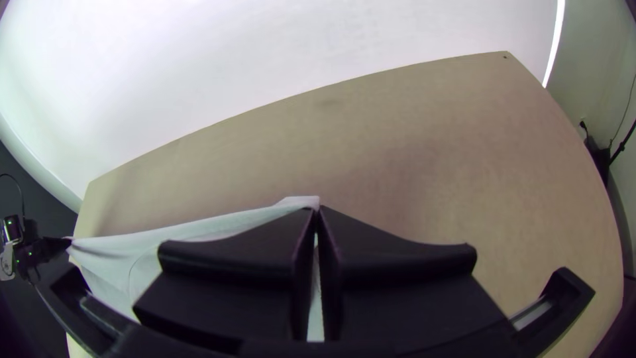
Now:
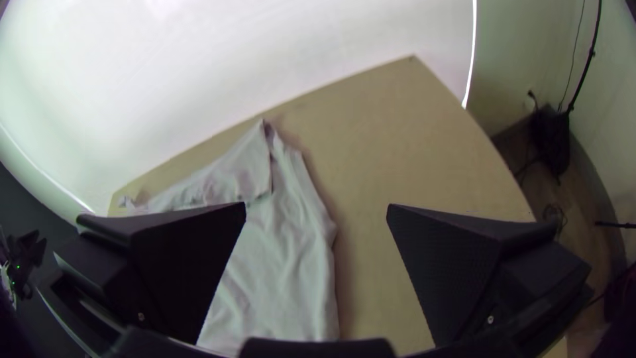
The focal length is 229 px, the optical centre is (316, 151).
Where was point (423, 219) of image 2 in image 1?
on the gripper
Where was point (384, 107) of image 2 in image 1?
[480, 129]
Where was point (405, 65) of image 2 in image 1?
[494, 60]
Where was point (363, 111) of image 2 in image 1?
[444, 130]
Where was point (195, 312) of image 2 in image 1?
on the gripper
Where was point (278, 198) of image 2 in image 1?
hidden
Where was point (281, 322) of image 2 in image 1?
out of view
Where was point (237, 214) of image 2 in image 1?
on the gripper
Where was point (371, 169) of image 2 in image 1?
hidden
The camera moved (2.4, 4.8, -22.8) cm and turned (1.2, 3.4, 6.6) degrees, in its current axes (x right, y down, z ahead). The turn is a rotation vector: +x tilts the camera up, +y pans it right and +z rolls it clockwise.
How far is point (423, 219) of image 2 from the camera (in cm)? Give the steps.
Match in image 1: it moves with the camera, so can't triangulate
Depth by eye ≈ 7.5 cm
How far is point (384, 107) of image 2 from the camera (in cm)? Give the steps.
Match in image 1: (480, 129)
Lens distortion: too large to triangulate
Depth by eye ≈ 43.4 cm
